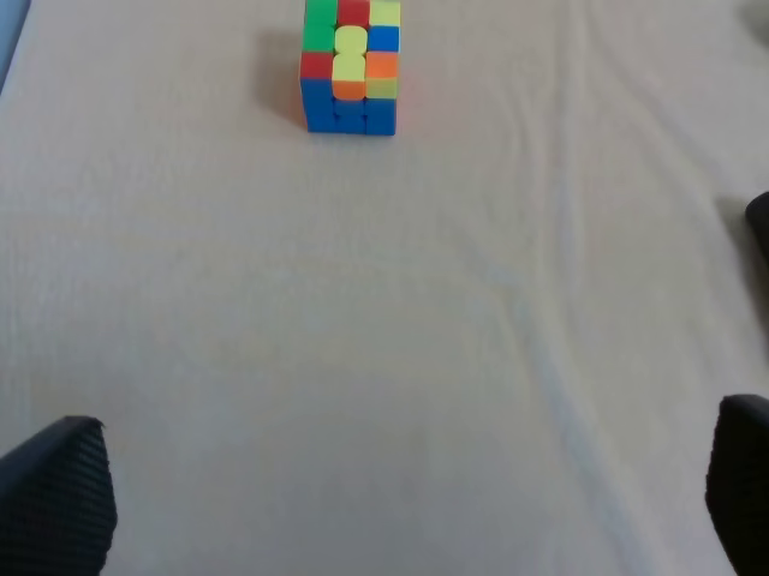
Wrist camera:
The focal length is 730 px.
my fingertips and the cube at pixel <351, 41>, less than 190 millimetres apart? no
